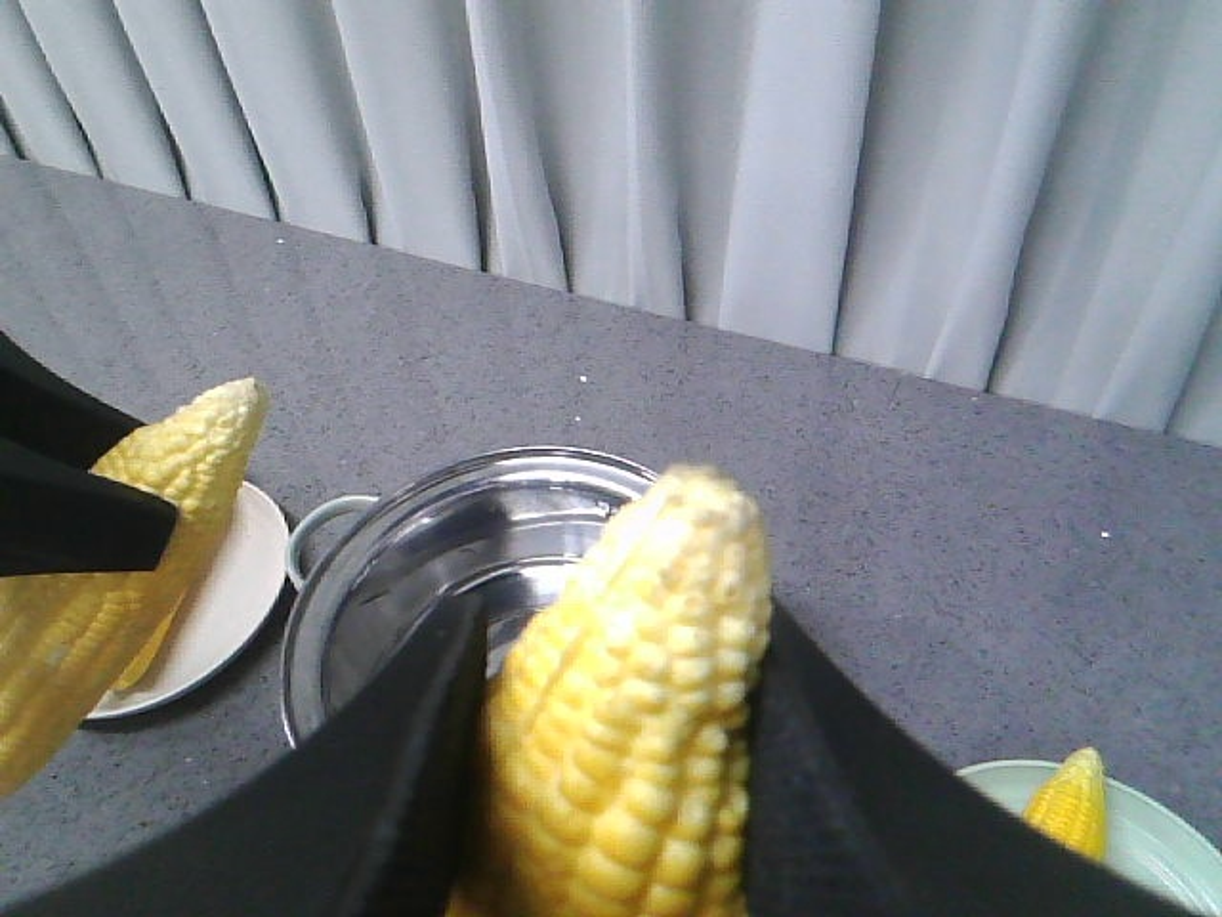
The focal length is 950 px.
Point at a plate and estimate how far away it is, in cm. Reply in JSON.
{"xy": [222, 616], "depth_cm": 61.7}
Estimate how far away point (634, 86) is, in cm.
66.8
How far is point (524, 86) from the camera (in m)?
0.736
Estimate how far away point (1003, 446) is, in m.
0.675
